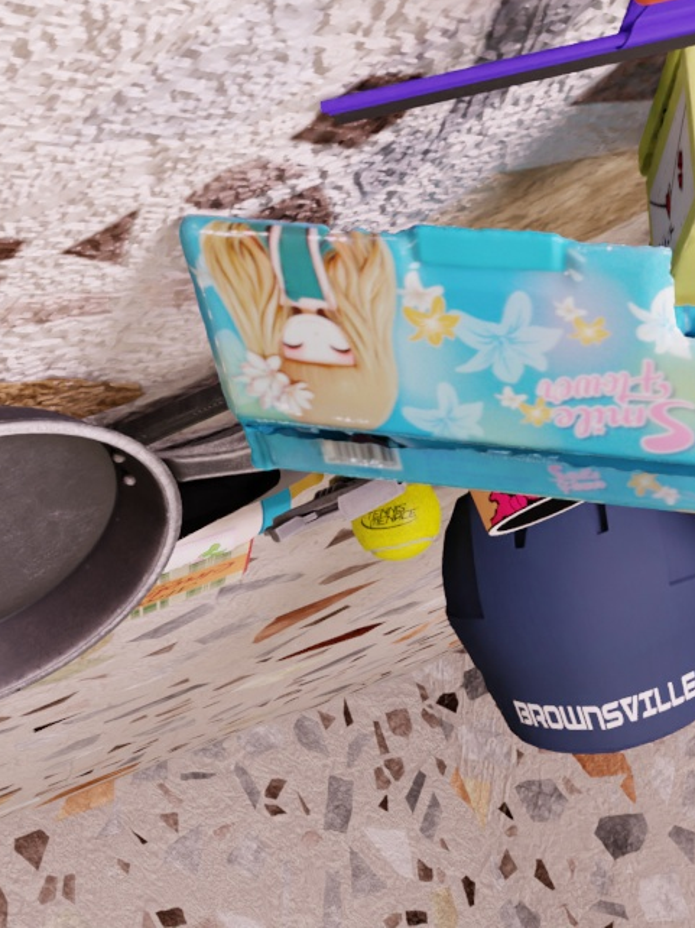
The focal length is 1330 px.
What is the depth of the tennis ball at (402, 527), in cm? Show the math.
Edges: (363, 549), (439, 501)
Physical span ≈ 6.5 cm
Span in pixels = √((439 − 363)² + (549 − 501)²) = 90 px
Depth = focal length × physical span ÷ span in pixels = 1330 × 6.5 ÷ 90 = 96.1 cm
